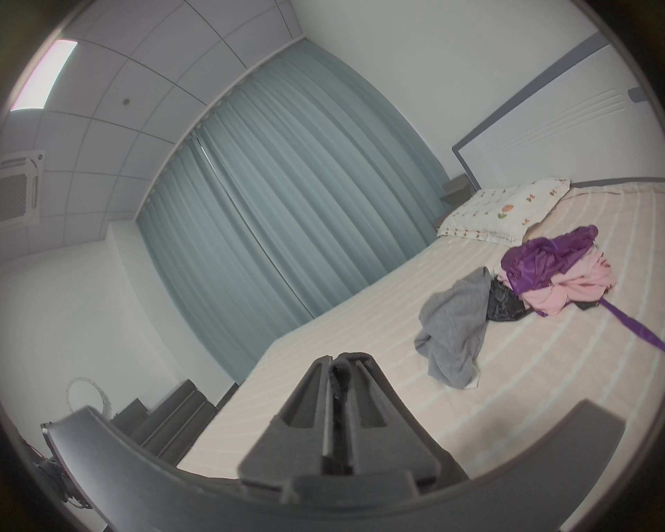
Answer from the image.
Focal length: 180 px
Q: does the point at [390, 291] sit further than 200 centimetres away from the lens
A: No.
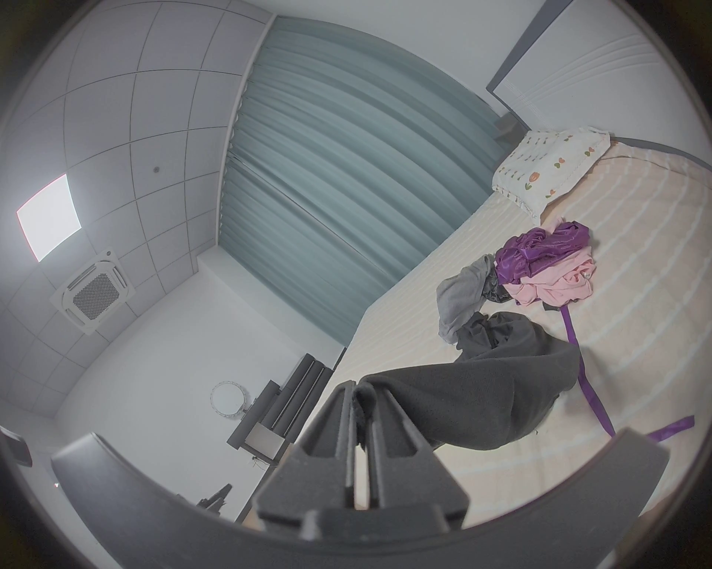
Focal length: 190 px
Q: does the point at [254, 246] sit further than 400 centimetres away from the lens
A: No.
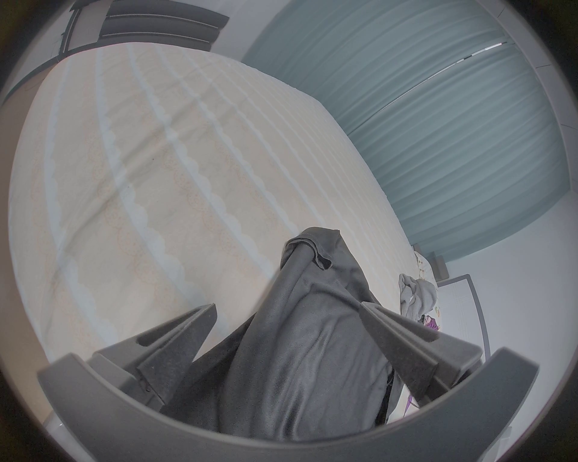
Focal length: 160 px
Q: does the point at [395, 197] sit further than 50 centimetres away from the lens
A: Yes.
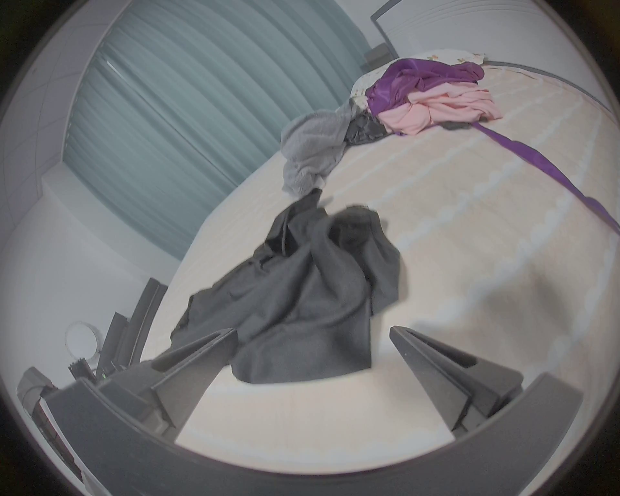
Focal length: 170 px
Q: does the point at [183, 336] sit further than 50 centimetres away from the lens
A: No.
